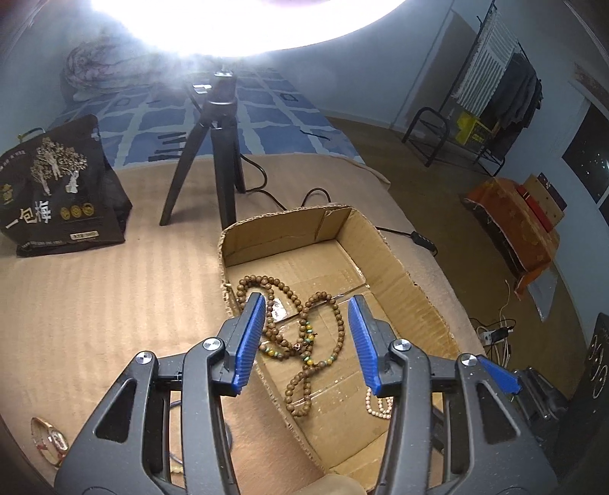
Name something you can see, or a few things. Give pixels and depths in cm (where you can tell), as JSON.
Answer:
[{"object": "bangle", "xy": [50, 442]}, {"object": "black printed bag", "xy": [57, 190]}, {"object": "black tripod", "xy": [217, 152], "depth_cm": 19.4}, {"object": "long brown wooden bead necklace", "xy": [305, 335]}, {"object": "open cardboard box", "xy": [400, 274], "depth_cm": 24.5}]

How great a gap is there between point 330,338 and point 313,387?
2.25 inches

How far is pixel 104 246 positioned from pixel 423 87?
2.251 metres

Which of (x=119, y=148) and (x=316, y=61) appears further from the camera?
(x=316, y=61)

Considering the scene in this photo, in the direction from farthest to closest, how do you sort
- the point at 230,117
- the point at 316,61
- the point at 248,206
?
1. the point at 316,61
2. the point at 248,206
3. the point at 230,117

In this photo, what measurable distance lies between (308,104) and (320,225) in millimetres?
643

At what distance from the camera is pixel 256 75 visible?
875mm

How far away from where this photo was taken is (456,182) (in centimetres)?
154.6

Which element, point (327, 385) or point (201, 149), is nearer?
point (327, 385)

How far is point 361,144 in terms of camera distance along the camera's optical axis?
4.661 ft

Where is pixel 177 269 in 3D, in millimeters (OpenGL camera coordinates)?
(-144, -33, -237)

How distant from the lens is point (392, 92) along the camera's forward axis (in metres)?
1.532

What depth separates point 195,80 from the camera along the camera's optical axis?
0.146m

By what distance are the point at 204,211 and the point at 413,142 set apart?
6.458 ft

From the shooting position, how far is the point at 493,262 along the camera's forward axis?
1.043 metres

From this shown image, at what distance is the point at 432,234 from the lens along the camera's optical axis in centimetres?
100.8

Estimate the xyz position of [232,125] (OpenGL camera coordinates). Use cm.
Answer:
(-6.7, 10.5, -19.1)

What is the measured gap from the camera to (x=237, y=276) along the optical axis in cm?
24.4
